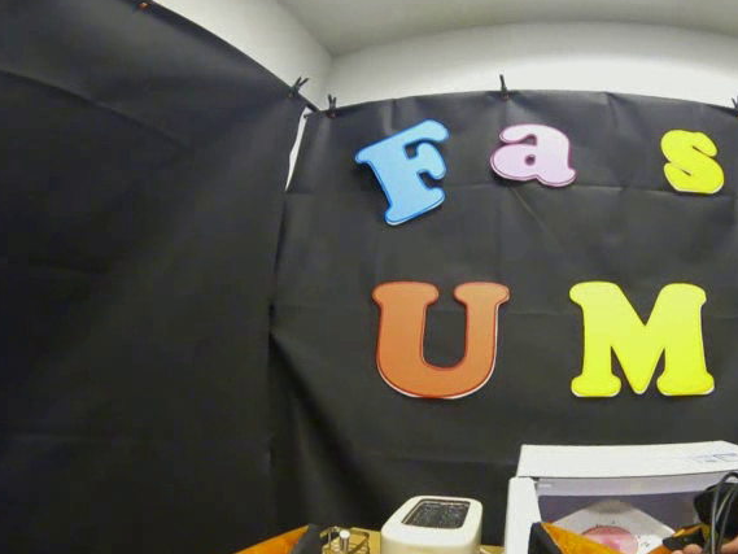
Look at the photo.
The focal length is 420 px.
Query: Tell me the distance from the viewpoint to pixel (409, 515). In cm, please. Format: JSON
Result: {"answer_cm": 46}
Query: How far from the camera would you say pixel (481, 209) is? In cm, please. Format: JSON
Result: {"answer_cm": 105}
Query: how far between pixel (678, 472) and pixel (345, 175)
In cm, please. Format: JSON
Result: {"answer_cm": 115}
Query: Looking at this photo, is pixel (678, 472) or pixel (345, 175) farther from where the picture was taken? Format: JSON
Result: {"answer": "pixel (345, 175)"}
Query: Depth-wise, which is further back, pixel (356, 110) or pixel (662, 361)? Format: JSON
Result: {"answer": "pixel (356, 110)"}
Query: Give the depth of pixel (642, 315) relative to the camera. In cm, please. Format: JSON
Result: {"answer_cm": 82}
